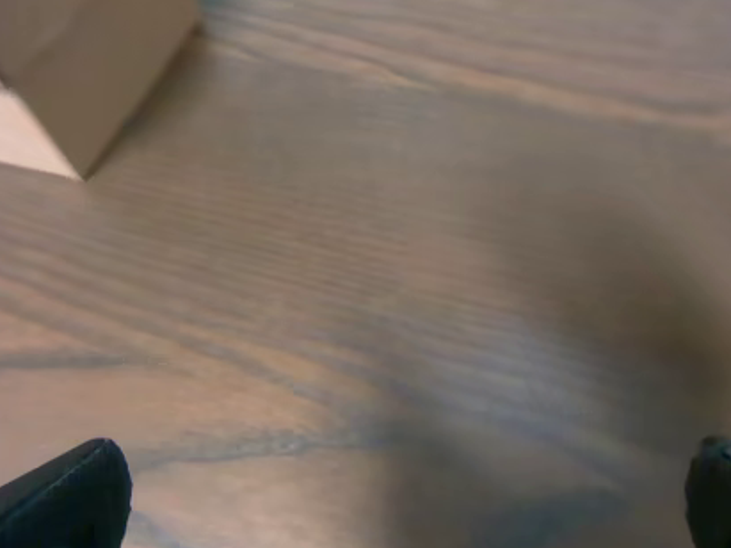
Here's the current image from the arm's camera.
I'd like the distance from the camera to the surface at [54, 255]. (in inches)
10.4 in from the camera.
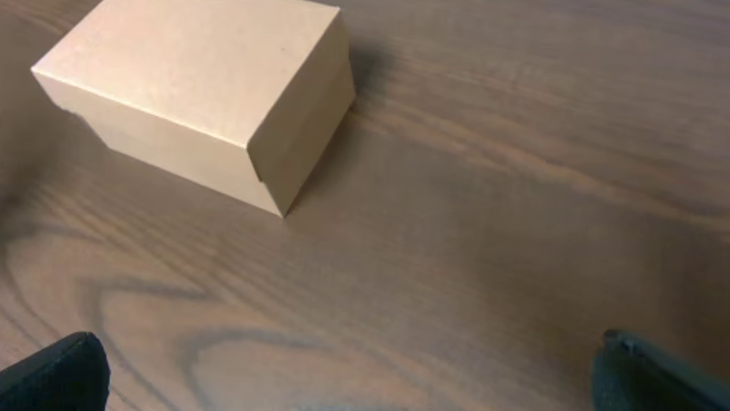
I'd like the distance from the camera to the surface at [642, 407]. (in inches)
3.2 in from the camera.
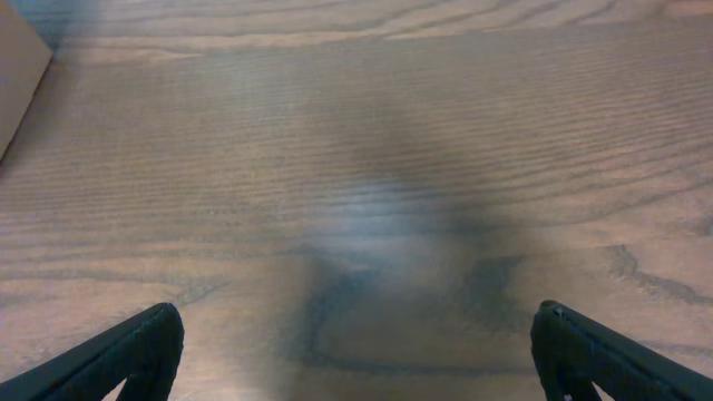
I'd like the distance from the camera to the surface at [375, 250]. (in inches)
7.7 in from the camera.
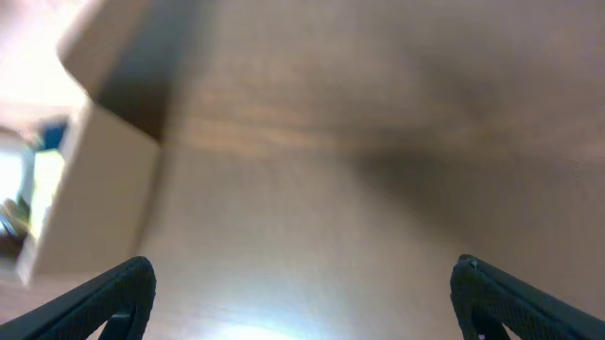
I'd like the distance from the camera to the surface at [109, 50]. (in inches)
9.8 in from the camera.
